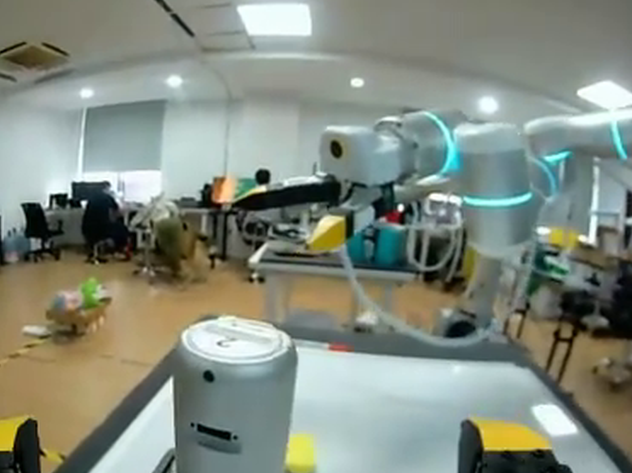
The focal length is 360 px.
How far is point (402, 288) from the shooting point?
13.864 ft

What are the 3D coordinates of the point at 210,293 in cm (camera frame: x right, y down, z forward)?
(-103.6, 56.1, 342.2)

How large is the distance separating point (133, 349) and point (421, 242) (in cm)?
390.1

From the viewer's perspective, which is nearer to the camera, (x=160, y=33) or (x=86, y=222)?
(x=160, y=33)

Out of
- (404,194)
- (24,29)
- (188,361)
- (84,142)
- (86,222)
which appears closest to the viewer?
(188,361)

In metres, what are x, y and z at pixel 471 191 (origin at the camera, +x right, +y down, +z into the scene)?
(0.205, -0.062, 0.444)

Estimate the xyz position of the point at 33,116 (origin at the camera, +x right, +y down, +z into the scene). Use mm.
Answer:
(-3944, -1890, 3822)

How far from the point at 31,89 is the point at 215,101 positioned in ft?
8.737

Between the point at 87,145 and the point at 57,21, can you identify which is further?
the point at 87,145

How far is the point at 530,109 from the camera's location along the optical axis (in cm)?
405.6

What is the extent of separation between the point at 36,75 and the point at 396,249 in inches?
185.71

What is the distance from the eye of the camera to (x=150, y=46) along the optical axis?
3.236m

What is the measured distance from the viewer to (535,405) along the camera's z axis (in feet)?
1.416

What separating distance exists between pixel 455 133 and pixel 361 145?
0.158 metres

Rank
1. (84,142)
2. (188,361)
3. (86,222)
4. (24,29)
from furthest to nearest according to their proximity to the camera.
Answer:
(84,142)
(86,222)
(24,29)
(188,361)

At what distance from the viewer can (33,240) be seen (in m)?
4.069

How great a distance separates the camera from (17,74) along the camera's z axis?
302.2cm

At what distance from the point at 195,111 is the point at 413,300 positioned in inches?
152.60

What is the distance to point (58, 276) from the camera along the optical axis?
335.3cm

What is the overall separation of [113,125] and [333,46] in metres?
3.504

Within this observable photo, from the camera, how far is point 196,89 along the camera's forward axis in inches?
180.50

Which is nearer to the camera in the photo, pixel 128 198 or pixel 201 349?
pixel 201 349

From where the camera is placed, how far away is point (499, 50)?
284.3cm
